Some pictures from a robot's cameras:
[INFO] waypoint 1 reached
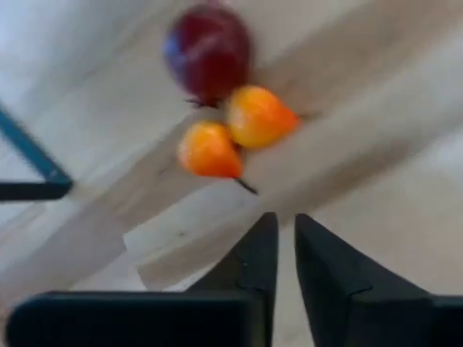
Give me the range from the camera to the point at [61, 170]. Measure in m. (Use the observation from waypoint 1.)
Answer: 0.232 m
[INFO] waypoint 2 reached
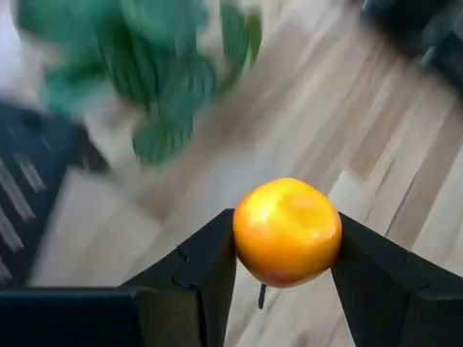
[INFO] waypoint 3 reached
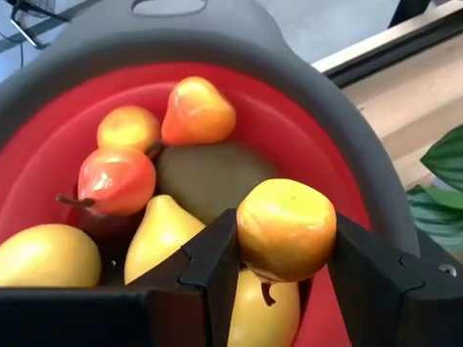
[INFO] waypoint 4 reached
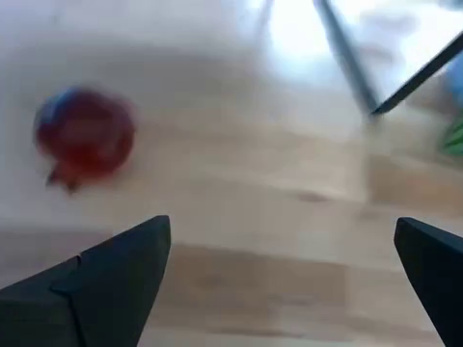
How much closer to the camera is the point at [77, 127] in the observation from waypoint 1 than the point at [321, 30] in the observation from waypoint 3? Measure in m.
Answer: 1.086 m
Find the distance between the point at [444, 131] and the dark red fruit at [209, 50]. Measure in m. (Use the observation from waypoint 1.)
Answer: 0.125 m
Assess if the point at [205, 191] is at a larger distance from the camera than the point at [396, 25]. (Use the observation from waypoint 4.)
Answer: no
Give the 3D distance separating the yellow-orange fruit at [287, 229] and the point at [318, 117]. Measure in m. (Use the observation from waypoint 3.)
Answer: 0.059 m
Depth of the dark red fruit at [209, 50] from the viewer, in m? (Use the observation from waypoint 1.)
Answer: 0.153 m
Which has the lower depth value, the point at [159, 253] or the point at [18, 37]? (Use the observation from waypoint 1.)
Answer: the point at [159, 253]
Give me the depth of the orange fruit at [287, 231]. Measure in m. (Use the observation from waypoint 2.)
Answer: 0.084 m
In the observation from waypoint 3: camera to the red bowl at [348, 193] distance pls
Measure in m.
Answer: 0.124 m
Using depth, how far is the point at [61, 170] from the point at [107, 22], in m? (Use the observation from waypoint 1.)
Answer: 0.109 m
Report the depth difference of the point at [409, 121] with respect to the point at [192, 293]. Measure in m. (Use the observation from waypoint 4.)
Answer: 0.076 m
